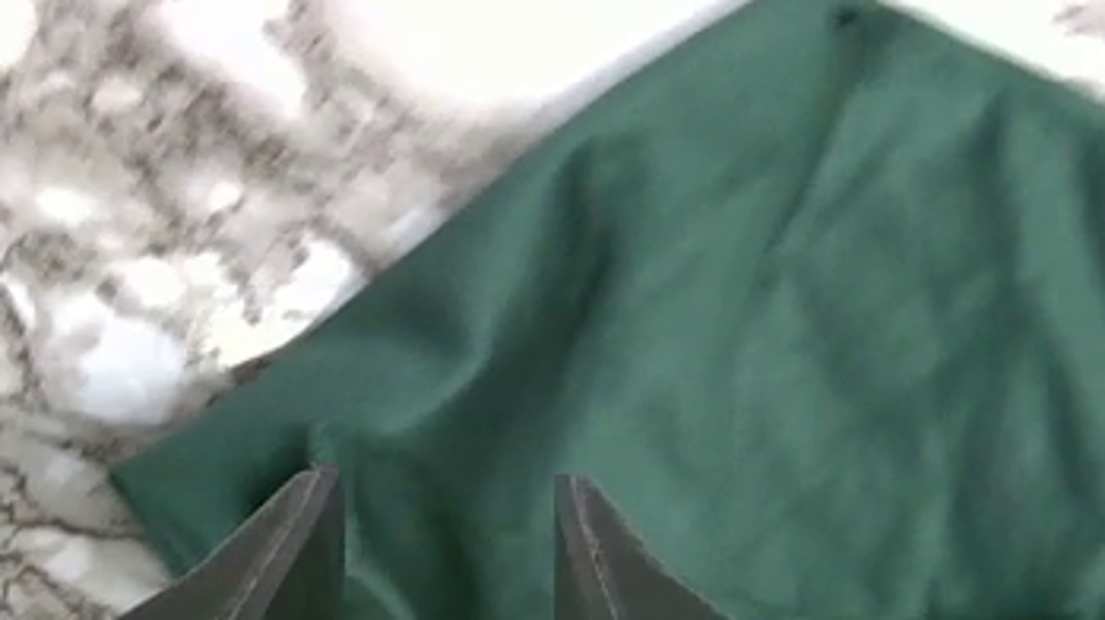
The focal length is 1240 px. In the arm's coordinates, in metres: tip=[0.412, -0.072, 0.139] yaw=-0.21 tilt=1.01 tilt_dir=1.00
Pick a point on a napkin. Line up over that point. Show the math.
Napkin: at (872, 340)
Going straight down, the gripper lands at: (208, 468)
Offset right in the image ≈ 0.183 m
Offset up in the image ≈ 0.029 m
Image right, in the arm's axes = (cos(yaw), sin(yaw)) = (cos(-0.21), sin(-0.21)) = (0.978, -0.208)
Image up, in the arm's axes = (-sin(yaw), cos(yaw)) = (0.208, 0.978)
Move = offset right × image right + offset up × image up = 0.183 × (0.978, -0.208) + 0.029 × (0.208, 0.978) = (0.185, -0.010) m
Target = tip + move = (0.412, -0.072) + (0.185, -0.010) = (0.597, -0.082) m
Length of the move = √(0.185² + (-0.010)²) = 0.185 m
Already lined up (within 0.02 m)? 0.185 ≥ 0.02, so no
